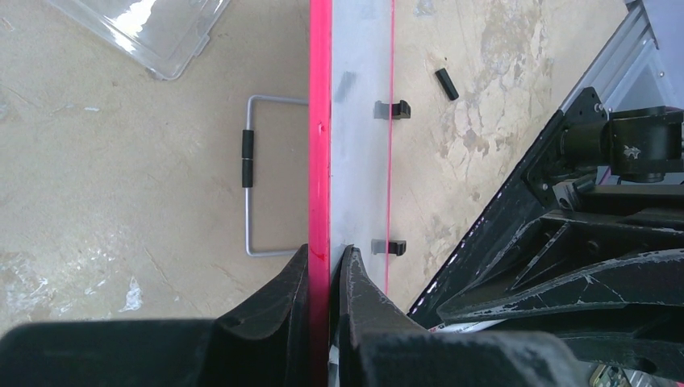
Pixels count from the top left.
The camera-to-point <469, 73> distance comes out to 43.5 centimetres.
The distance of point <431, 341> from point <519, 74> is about 52.8 centimetres.
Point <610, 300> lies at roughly 13.4 centimetres from the camera.
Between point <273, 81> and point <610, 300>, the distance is 30.2 centimetres.
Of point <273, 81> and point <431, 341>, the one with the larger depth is point <273, 81>.
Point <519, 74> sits 47.3 centimetres from the camera.
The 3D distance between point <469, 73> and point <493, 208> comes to 17.9 centimetres.
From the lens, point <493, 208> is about 46.7 centimetres away.
